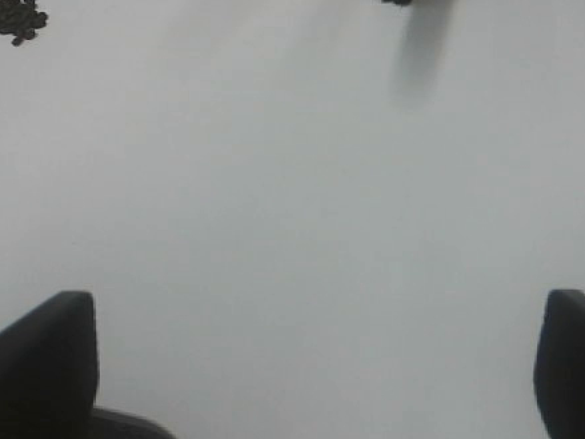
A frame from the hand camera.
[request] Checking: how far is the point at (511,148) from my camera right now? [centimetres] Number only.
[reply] 42.9
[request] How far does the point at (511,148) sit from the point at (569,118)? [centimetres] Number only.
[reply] 5.1
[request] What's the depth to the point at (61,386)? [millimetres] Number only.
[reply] 106
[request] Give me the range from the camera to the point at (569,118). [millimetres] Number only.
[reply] 442
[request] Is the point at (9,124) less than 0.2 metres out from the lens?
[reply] nope
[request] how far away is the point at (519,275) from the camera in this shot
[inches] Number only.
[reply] 14.9
